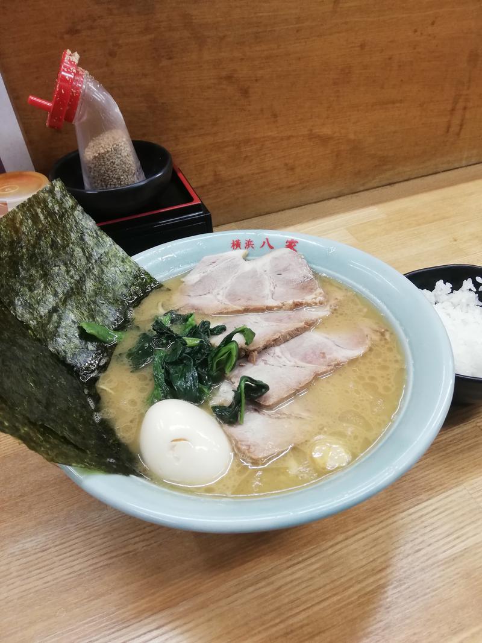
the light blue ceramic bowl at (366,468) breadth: 7.5 in.
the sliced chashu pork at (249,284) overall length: 3.9 in.
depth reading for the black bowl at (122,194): 19.5 in.
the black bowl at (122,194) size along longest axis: 3.6 in.
